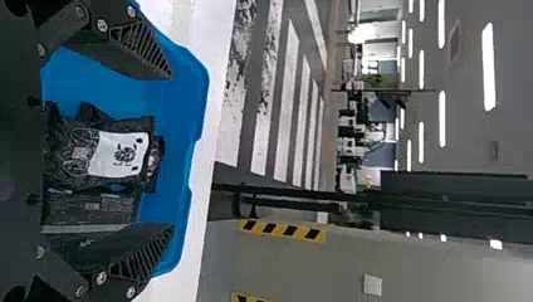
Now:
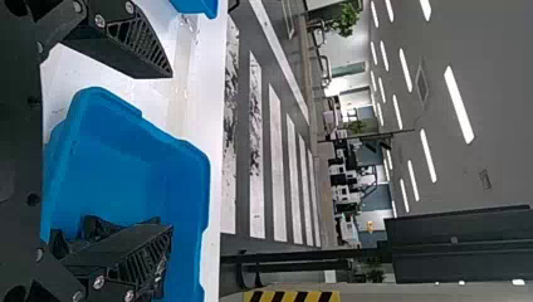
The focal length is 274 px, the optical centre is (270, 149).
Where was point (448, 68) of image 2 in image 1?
[488, 25]
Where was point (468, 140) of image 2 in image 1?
[487, 108]
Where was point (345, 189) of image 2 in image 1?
[351, 142]
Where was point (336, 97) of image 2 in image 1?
[359, 45]
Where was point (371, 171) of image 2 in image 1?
[381, 128]
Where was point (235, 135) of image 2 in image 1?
[247, 70]
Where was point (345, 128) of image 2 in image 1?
[362, 80]
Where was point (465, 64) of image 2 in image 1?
[510, 22]
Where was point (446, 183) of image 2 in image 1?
[455, 149]
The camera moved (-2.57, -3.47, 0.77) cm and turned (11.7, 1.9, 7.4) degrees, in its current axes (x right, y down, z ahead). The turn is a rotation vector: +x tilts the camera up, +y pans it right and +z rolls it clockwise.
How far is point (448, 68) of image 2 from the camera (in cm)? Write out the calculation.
Match in image 1: (488, 25)
Lens distortion: small
Corrected for the turn = (488, 25) rotated by (-11.7, -1.9, -7.4) degrees = (446, 66)
Disparity in x = 446 − 448 = -2 px, too small to triangulate
Depth ≈ 439.7 cm
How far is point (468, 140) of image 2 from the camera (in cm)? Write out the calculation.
Match in image 1: (487, 108)
Lens distortion: small
Corrected for the turn = (487, 108) rotated by (-11.7, -1.9, -7.4) degrees = (465, 139)
Disparity in x = 465 − 468 = -3 px, too small to triangulate
Depth ≈ 404.8 cm
